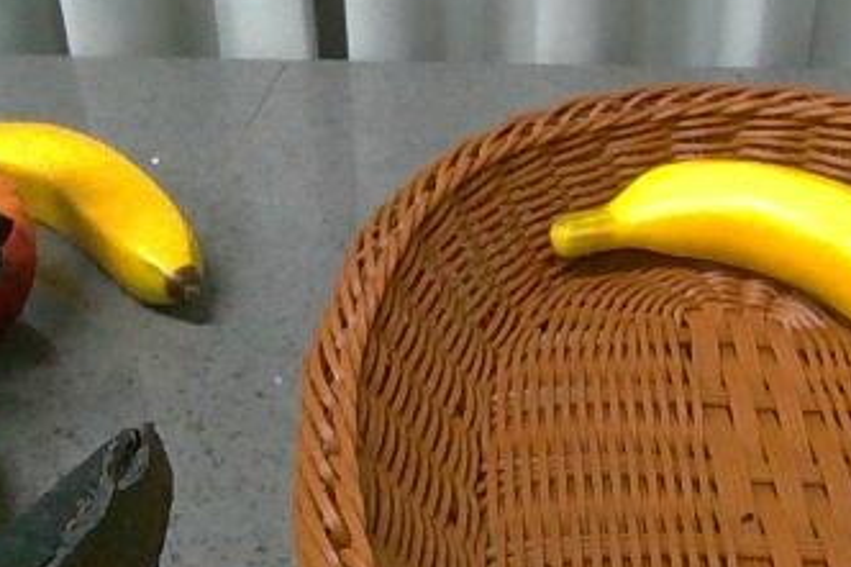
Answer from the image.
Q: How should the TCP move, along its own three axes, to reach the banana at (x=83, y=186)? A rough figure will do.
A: Left by 16 cm, down by 13 cm and forward by 29 cm.
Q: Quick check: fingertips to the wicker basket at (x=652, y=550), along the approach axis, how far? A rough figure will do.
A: 12 cm.
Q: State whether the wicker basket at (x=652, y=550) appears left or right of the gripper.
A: Right.
